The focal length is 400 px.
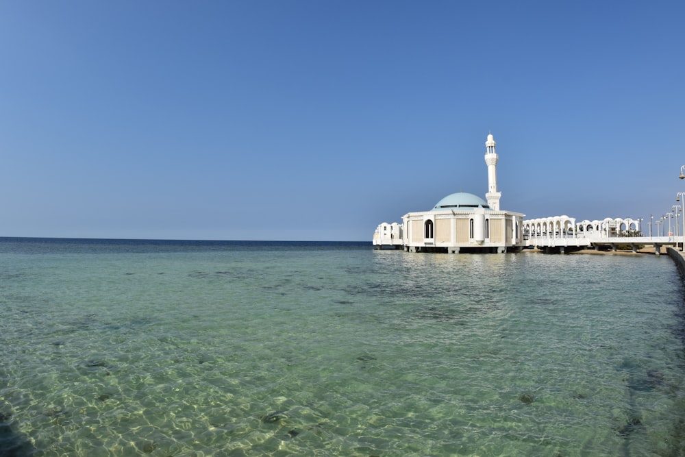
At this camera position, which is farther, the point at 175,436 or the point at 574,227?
the point at 574,227

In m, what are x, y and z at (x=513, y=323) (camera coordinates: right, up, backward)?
(5.36, -2.99, -12.68)

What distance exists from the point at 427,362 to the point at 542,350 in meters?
3.09

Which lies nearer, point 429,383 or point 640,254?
point 429,383

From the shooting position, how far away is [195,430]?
5.71m

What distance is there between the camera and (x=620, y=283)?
23.7 meters

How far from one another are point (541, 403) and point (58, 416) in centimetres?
757

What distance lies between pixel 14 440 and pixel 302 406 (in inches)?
153

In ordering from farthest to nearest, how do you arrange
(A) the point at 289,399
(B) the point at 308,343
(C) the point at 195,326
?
1. (C) the point at 195,326
2. (B) the point at 308,343
3. (A) the point at 289,399

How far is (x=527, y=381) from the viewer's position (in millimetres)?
7586

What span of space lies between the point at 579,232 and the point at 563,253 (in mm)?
12016

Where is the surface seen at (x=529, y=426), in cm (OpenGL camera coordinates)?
(270, -285, -583)

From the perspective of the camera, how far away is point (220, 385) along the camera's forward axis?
741cm

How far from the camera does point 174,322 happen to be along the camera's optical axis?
507 inches

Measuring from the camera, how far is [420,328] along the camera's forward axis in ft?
39.4

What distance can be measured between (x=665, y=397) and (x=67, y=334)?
13.8 m

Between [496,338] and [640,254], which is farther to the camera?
[640,254]

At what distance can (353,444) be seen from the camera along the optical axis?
5332mm

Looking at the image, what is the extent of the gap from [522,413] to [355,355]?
390cm

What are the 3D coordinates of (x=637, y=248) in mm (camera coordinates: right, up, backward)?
(44502, -2998, -61031)

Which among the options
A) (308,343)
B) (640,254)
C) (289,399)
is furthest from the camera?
(640,254)

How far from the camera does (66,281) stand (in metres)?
24.9

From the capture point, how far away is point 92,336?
1101 cm
